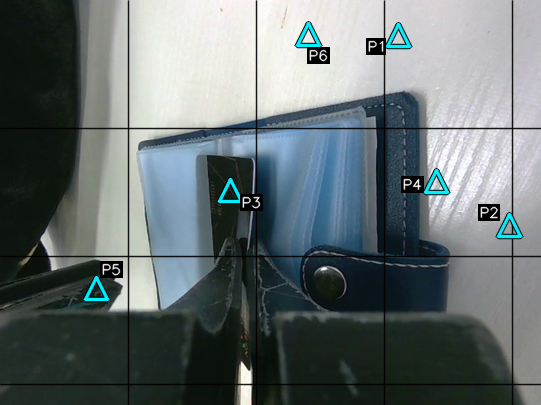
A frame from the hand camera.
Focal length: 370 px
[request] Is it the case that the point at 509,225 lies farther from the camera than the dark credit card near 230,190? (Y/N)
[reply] N
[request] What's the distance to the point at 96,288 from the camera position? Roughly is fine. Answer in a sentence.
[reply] From the look of it, the point at 96,288 is 17 centimeters from the camera.
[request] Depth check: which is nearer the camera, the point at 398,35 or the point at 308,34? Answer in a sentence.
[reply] Looking at the point at 398,35 and the point at 308,34, what sits nearer the lens is the point at 398,35.
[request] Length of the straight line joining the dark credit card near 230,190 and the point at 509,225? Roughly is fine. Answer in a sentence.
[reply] The Euclidean distance from the dark credit card near 230,190 to the point at 509,225 measures 10 centimeters.
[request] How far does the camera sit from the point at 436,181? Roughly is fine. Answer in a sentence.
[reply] The photo places the point at 436,181 at a depth of 10 centimeters.
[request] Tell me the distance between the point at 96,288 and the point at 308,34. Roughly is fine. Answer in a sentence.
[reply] A straight line from the point at 96,288 to the point at 308,34 would be 14 centimeters long.
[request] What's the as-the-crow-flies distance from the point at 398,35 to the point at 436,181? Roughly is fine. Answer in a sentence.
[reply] From the point at 398,35 to the point at 436,181 it is 4 centimeters.
